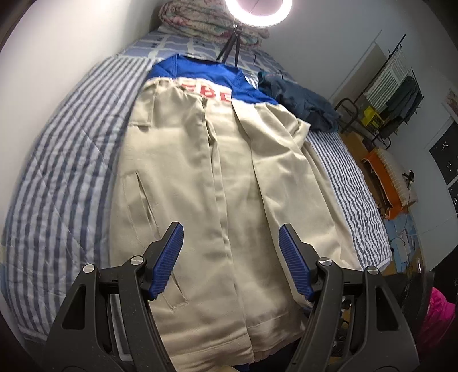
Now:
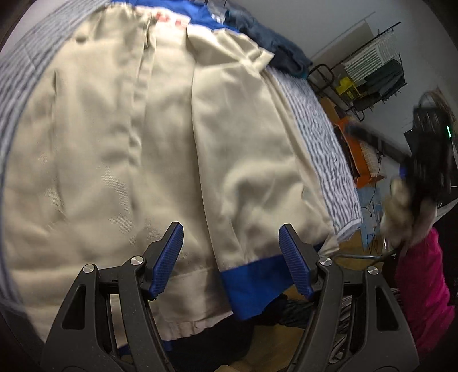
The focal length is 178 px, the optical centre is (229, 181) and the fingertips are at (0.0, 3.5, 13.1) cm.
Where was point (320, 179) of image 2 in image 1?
[353, 234]
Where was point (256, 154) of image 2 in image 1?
[309, 233]
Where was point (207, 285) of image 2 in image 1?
[276, 327]
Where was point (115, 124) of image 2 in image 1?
[210, 229]
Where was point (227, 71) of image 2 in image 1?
[280, 162]
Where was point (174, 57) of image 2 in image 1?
[232, 146]
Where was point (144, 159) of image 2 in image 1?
[232, 250]
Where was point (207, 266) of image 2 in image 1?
[278, 315]
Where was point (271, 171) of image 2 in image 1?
[320, 243]
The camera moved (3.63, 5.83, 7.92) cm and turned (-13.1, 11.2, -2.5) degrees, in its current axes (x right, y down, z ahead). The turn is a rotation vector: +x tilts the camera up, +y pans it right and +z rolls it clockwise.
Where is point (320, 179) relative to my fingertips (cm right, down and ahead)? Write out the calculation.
In image 1: (353, 234)
Lens distortion: too large to triangulate
Estimated depth ≈ 32.1 cm
Right of the camera ≈ 18.2 cm
Down from the camera ≈ -0.4 cm
From the fingertips = (right, down, depth) - fingertips = (18.2, -0.4, 32.1) - (0.0, 3.5, 13.1) = (18.2, -3.9, 19.0) cm
Would the fingertips close on that exact spot? no
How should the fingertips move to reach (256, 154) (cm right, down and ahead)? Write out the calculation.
In image 1: (309, 233)
Lens distortion: too large to triangulate
Estimated depth ≈ 19.8 cm
Right of the camera = (x - centre x) * depth / focal length = (256 - 229) * 19.8 / 178 = 3.0 cm
Down from the camera = (y - centre y) * depth / focal length = (154 - 181) * 19.8 / 178 = -3.0 cm
From the fingertips = (right, down, depth) - fingertips = (3.0, -3.0, 19.8) - (0.0, 3.5, 13.1) = (3.0, -6.5, 6.7) cm
Would the fingertips close on that exact spot? no
